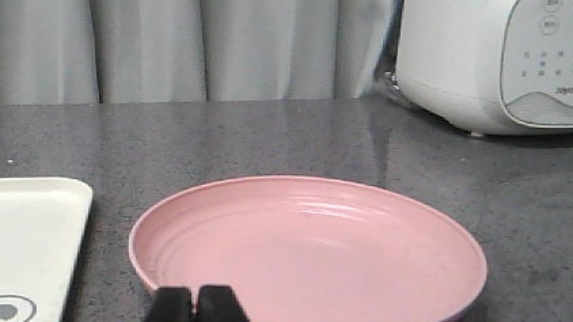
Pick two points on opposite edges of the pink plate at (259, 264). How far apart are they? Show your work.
Real size ≈ 18.7 cm
Endpoints: (129, 255), (487, 280)
Size in pixels = √((487 − 129)² + (280 − 255)²) = 359 px
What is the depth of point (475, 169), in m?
0.58
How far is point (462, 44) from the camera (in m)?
0.62
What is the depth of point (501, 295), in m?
0.38
